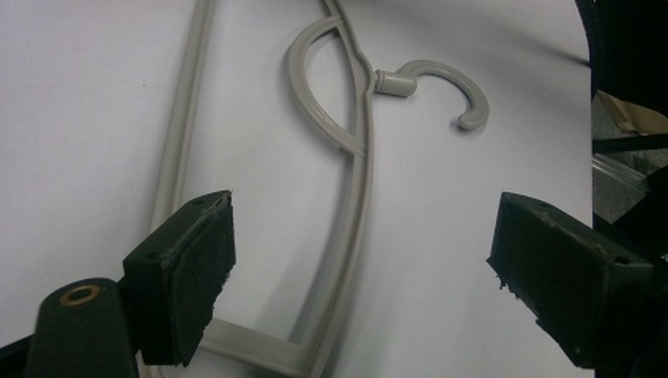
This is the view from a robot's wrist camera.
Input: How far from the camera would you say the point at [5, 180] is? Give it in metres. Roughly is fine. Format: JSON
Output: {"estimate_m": 0.14}
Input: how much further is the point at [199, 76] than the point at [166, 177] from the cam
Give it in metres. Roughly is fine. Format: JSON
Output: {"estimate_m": 0.04}
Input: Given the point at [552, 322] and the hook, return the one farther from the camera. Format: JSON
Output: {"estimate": "hook"}
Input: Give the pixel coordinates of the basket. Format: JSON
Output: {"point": null}
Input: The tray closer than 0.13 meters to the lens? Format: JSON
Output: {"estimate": null}
